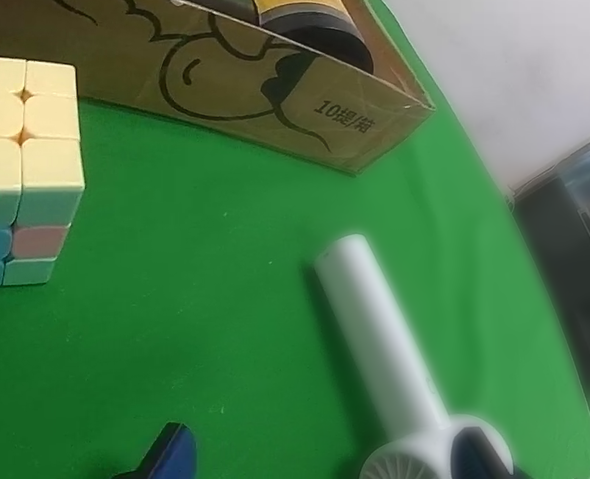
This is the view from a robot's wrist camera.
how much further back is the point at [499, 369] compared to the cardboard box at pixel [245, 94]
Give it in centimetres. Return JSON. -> {"answer_cm": 10.3}
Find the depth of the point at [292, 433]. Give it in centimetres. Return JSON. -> {"answer_cm": 17.9}
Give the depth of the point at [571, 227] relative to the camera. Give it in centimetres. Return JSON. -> {"answer_cm": 199.4}
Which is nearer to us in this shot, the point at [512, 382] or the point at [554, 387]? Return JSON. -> {"answer": "point at [512, 382]"}
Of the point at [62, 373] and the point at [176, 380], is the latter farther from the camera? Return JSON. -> {"answer": true}
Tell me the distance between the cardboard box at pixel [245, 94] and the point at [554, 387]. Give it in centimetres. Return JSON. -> {"answer_cm": 39.7}
